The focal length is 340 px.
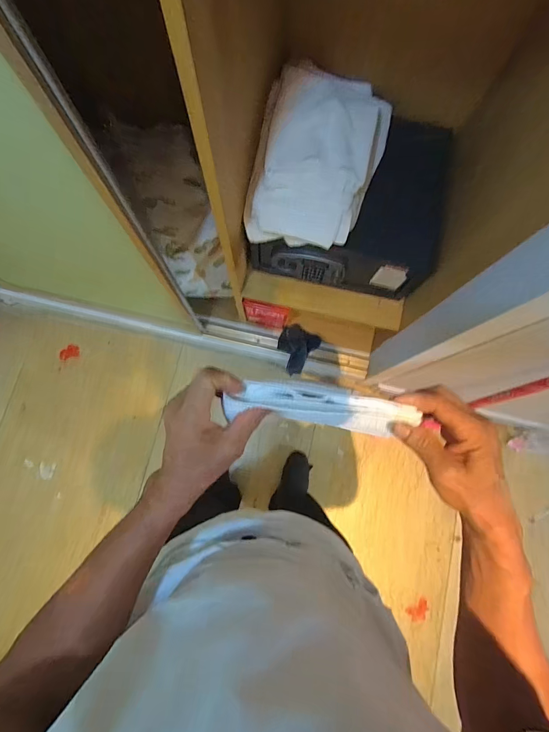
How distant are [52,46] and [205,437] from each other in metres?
0.79

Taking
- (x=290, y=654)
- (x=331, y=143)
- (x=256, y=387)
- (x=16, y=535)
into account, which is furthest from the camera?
(x=16, y=535)

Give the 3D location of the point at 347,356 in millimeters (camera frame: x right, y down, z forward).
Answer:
(250, -34, 1178)

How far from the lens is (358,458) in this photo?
3.943ft

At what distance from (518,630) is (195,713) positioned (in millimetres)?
267

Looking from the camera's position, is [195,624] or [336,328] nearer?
[195,624]

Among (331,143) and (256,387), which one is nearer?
(256,387)

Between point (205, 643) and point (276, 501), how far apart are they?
0.94 meters

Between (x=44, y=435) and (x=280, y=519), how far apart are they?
3.518 ft

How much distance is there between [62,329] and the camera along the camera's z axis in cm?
123.7

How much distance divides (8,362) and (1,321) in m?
0.15

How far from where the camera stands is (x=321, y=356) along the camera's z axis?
1163 millimetres

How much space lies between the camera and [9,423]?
1153 mm

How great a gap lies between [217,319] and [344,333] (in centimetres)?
44.8

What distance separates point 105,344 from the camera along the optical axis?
1.23 meters

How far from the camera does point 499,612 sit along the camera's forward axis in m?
0.28

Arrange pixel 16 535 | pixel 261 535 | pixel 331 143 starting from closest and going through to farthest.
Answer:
pixel 261 535 < pixel 331 143 < pixel 16 535

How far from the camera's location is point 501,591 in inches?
11.22

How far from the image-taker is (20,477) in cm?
112.1

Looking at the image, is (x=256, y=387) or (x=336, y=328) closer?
(x=256, y=387)

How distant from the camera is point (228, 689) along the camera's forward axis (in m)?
0.19

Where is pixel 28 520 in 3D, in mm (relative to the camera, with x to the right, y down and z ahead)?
(-783, 493, 1097)

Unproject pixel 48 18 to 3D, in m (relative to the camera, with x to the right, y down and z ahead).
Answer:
(-0.389, -0.596, 0.591)
